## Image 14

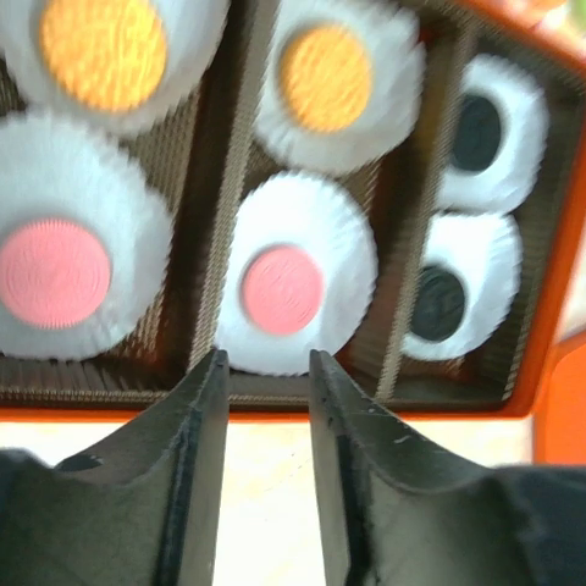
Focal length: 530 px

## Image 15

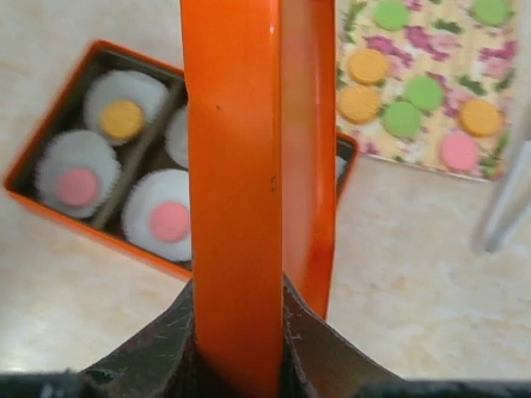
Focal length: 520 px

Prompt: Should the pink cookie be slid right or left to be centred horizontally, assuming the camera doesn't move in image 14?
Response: Right

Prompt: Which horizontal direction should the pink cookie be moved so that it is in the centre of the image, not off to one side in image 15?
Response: Left

